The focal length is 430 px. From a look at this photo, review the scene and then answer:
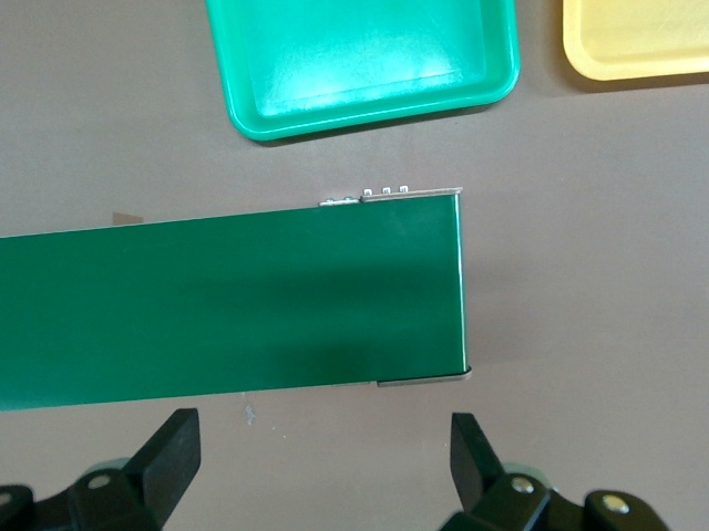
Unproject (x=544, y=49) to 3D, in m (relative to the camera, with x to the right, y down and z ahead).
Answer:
(0.167, -0.195, 0.380)

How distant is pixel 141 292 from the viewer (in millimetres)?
347

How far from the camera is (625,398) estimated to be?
0.439m

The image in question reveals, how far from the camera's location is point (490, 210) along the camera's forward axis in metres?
0.405

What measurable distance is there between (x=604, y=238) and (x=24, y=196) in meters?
0.557

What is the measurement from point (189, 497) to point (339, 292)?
1.003 feet

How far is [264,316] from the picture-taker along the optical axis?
35.1 cm

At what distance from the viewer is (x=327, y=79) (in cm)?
38.5

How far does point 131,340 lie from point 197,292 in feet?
0.234

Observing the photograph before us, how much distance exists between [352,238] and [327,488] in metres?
0.288

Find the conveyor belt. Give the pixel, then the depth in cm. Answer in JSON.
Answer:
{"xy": [223, 311], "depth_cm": 35.0}

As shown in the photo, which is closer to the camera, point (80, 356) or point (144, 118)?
point (80, 356)

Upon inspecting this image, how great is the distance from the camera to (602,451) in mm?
450

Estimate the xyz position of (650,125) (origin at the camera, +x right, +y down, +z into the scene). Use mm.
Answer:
(270, -131, 390)

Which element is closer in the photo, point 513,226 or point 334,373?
point 334,373

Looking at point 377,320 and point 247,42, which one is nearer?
point 377,320

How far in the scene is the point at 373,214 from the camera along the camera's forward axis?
337 mm

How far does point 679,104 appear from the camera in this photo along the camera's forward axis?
387mm
